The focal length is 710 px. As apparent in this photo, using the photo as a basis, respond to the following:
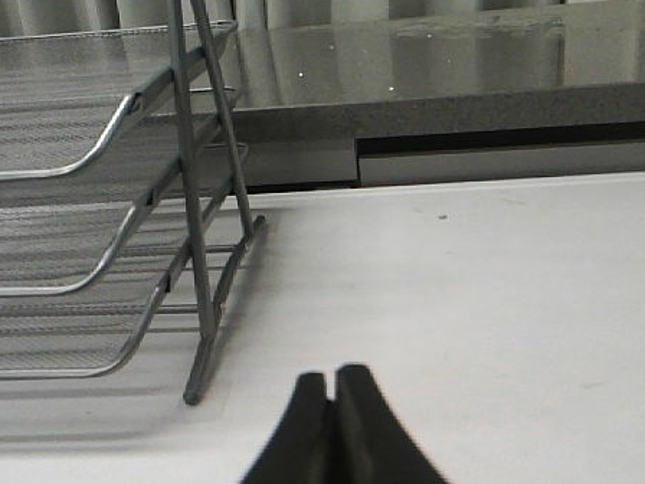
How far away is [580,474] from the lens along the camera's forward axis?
368mm

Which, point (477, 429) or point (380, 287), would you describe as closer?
point (477, 429)

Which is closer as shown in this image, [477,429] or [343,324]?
[477,429]

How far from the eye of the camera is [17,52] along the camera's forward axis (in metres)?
0.682

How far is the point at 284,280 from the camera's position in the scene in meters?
0.588

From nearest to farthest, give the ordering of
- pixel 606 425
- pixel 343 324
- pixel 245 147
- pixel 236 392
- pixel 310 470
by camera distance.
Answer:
pixel 310 470 → pixel 606 425 → pixel 236 392 → pixel 343 324 → pixel 245 147

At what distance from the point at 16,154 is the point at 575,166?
0.548 metres

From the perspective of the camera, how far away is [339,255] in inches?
24.41

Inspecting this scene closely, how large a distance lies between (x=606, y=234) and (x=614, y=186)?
0.110 meters

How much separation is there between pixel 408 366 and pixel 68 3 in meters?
1.093

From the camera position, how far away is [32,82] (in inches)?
24.29

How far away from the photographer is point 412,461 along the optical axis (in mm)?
84

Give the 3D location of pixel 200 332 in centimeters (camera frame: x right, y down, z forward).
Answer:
(-8.3, 6.2, 48.7)

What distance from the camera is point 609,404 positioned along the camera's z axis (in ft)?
1.358

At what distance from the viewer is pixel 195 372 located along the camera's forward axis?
46.2 centimetres

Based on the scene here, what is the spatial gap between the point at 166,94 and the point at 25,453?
0.231 meters

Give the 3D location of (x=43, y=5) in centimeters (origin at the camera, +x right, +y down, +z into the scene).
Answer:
(-49.6, -42.2, 126.9)

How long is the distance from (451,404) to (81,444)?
0.221m

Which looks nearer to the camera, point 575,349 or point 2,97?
point 575,349

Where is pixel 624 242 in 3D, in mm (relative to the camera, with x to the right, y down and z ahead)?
(252, 1, 594)

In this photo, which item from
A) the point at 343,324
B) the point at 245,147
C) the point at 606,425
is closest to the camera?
the point at 606,425

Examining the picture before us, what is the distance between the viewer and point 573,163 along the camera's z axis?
0.739 meters

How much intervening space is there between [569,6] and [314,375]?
46.44 inches
